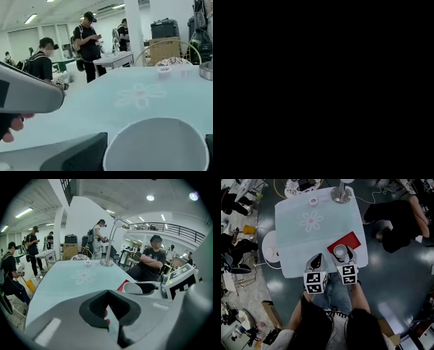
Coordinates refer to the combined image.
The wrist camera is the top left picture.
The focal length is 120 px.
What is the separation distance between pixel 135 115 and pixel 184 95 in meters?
0.134

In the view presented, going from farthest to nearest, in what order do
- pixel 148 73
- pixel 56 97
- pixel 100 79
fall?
1. pixel 100 79
2. pixel 148 73
3. pixel 56 97

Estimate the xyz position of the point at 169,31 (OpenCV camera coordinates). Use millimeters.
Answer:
(1146, -1050, 2030)

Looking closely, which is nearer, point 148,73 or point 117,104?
point 117,104

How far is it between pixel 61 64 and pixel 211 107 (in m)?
5.367

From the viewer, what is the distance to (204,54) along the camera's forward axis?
1698mm

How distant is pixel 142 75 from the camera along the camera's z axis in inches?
19.17

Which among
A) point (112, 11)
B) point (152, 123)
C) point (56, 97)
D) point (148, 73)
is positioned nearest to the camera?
point (152, 123)

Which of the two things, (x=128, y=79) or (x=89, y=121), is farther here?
(x=128, y=79)

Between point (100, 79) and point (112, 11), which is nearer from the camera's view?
point (100, 79)

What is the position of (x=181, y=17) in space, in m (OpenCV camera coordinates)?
(1.572, -1.563, 2.202)

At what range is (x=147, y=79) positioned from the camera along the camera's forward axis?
0.437 metres

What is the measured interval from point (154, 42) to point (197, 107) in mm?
2278

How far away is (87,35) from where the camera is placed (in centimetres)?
228.7

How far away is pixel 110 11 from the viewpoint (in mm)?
4939

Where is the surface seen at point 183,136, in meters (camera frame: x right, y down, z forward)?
(0.057, 0.043, 0.081)

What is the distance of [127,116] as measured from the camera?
27.6 cm

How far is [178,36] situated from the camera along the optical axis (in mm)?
2139

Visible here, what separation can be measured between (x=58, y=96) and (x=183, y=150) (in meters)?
0.118

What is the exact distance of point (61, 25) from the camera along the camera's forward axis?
566.0 cm

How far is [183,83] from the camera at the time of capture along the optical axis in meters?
0.322

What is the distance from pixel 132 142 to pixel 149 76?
38.5 centimetres

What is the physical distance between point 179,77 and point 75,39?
7.338 ft
